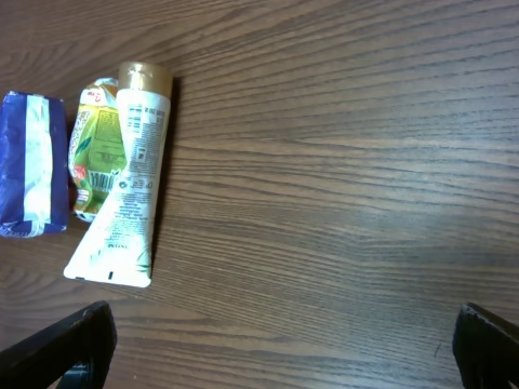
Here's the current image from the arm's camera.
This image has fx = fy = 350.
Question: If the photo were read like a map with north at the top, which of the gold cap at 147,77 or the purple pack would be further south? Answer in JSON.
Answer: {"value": "the purple pack"}

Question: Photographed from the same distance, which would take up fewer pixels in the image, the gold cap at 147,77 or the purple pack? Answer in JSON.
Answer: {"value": "the gold cap"}

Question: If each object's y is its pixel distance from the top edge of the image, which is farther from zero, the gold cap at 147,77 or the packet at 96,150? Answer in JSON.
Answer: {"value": "the packet"}

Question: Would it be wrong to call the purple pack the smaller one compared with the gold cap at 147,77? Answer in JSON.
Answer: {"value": "yes"}

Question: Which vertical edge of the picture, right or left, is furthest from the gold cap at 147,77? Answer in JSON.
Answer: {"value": "right"}

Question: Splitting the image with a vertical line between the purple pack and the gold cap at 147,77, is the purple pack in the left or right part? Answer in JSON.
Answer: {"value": "left"}

